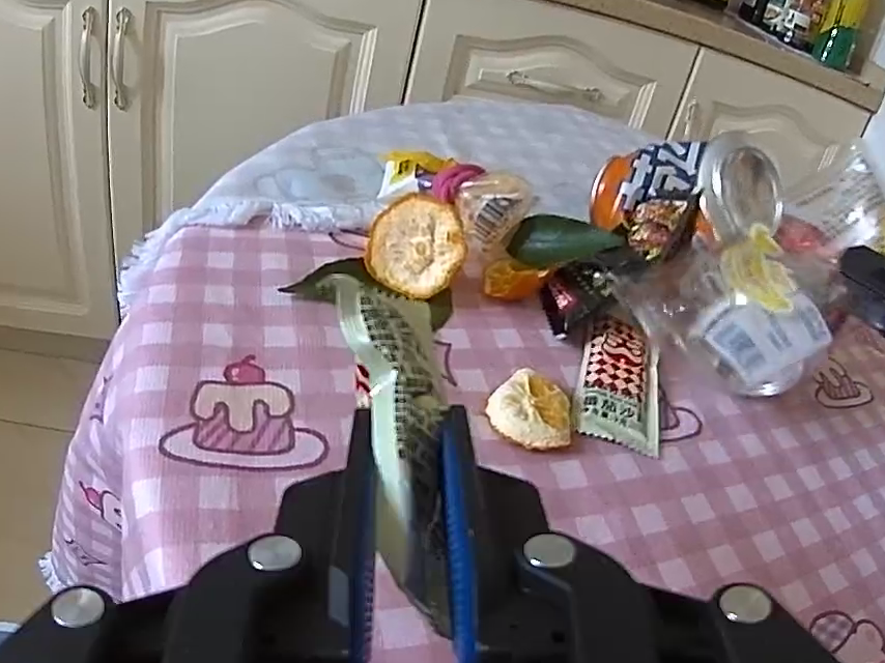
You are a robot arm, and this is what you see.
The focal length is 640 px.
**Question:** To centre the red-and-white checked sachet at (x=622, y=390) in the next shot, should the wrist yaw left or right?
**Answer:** Right.

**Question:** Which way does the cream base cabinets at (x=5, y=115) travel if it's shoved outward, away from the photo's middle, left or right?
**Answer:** Left.

